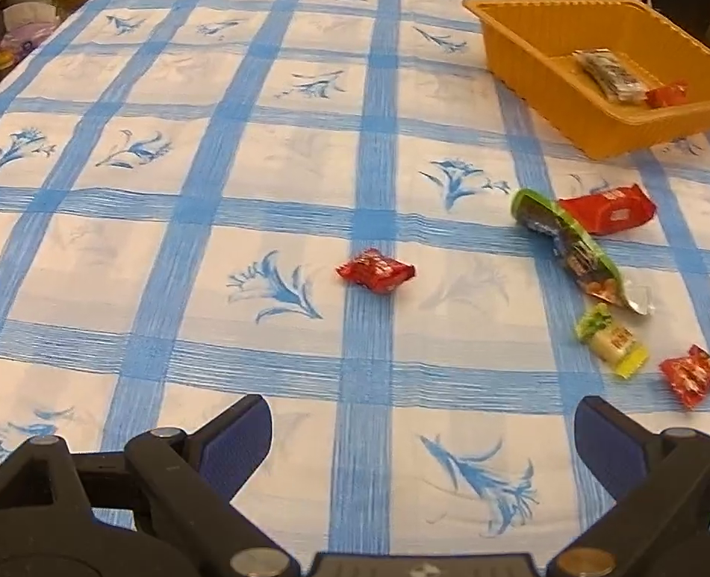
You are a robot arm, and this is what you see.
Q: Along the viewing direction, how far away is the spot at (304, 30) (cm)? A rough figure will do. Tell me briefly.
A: Measured from the camera, the spot at (304, 30) is 54 cm away.
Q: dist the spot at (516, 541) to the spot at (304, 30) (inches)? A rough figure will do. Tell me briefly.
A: The distance from the spot at (516, 541) to the spot at (304, 30) is 20 in.
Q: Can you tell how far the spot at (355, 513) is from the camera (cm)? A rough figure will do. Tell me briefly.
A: From the viewpoint of this photo, the spot at (355, 513) is 25 cm away.
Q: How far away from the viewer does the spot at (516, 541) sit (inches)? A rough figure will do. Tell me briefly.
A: In this image, the depth of the spot at (516, 541) is roughly 9 in.
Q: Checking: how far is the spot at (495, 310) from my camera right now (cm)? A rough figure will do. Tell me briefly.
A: From where the picture was taken, the spot at (495, 310) is about 33 cm away.
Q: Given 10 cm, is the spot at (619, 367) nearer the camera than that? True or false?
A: False
